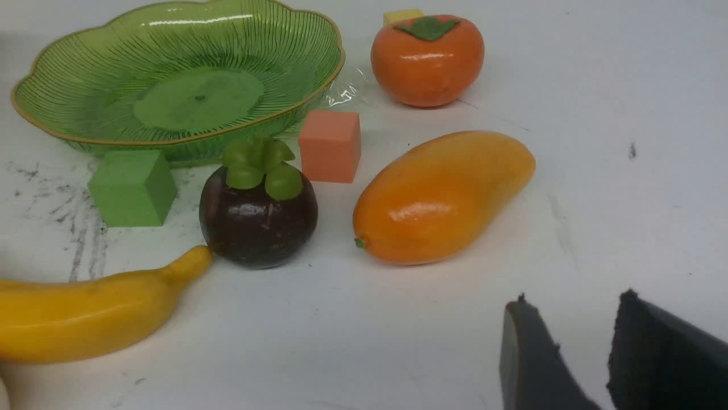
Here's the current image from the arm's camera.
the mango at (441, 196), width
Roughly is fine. Around 7 centimetres
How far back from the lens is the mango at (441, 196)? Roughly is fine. Around 28 centimetres
